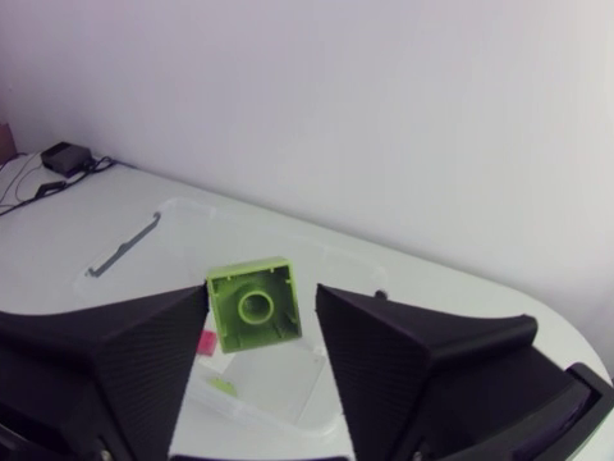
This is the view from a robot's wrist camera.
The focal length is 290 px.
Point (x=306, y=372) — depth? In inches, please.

approx. 14.5 inches

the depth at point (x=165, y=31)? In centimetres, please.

approx. 44.8 centimetres

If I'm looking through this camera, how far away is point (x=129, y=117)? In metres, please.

approx. 0.628 metres

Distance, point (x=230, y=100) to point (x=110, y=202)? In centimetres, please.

approx. 40.7 centimetres

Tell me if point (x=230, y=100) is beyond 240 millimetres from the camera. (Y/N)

Y

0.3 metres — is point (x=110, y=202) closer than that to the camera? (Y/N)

N

